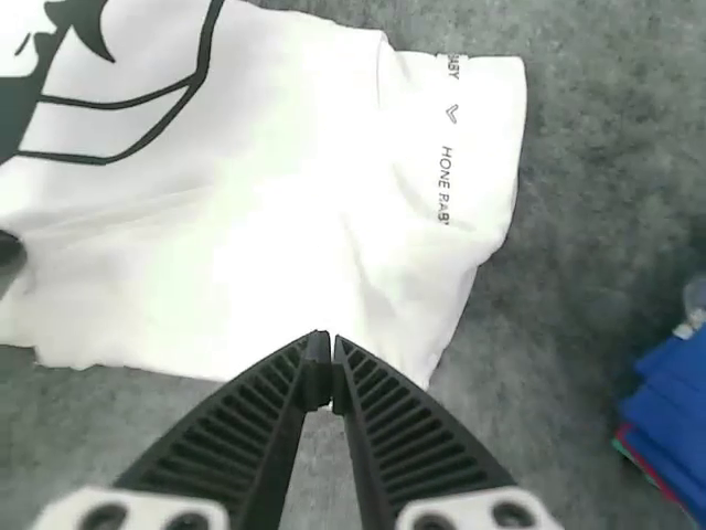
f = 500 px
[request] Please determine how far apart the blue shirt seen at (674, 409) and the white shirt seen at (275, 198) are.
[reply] Close to 13.7 centimeters.
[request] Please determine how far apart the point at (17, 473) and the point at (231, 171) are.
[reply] Close to 13.8 centimeters.
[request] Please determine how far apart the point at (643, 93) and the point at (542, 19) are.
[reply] Close to 4.8 centimeters.
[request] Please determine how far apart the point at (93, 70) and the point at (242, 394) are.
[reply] Close to 14.5 centimeters.
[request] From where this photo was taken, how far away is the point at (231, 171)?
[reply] About 17.8 centimeters from the camera.
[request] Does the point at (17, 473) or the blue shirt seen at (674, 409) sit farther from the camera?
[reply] I think the point at (17, 473).
